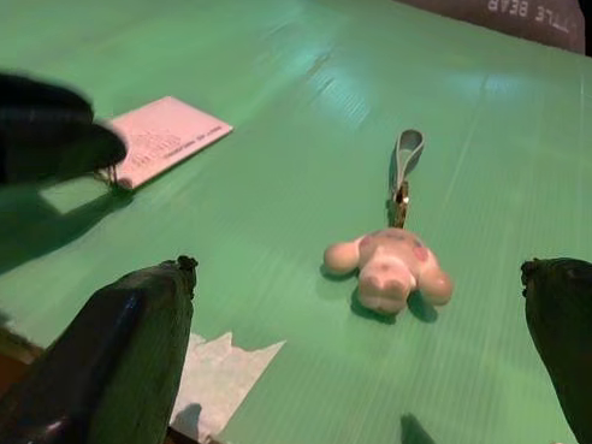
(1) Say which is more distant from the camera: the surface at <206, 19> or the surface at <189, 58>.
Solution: Probably the surface at <206, 19>.
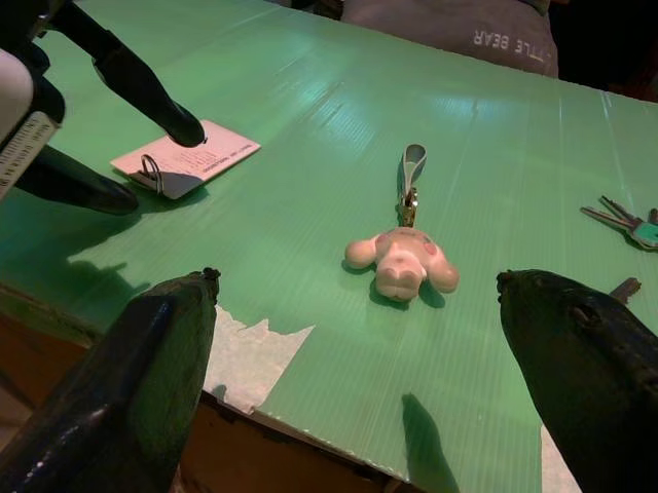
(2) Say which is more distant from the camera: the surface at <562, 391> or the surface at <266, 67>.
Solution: Probably the surface at <266, 67>.
